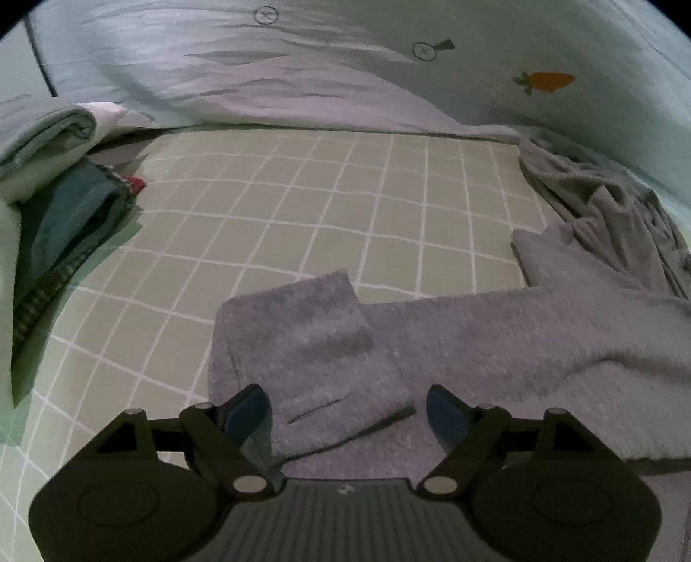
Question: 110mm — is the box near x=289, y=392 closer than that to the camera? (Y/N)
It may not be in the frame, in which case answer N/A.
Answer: N/A

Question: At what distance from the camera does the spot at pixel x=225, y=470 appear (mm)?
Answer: Looks like 63mm.

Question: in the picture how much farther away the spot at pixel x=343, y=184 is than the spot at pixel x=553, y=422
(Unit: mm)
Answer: The spot at pixel x=343, y=184 is 170mm farther back.

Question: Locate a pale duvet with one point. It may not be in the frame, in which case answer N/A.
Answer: x=346, y=65

